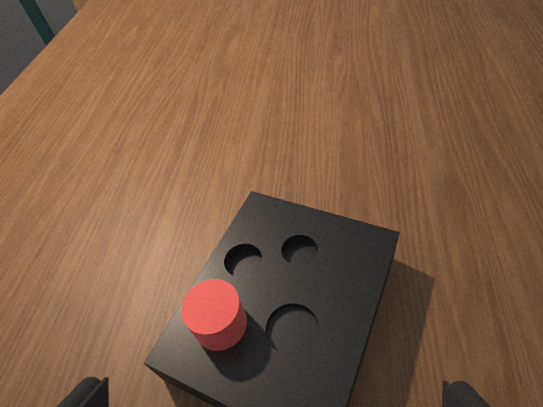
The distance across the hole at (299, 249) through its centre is 1.3 inches.
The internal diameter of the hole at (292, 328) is 1.7 inches.
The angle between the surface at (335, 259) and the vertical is 90 degrees.
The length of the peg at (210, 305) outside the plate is 1.3 inches.
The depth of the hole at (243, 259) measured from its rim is 0.5 inches.
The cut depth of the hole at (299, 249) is 0.5 inches.
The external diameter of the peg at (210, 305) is 1.7 inches.
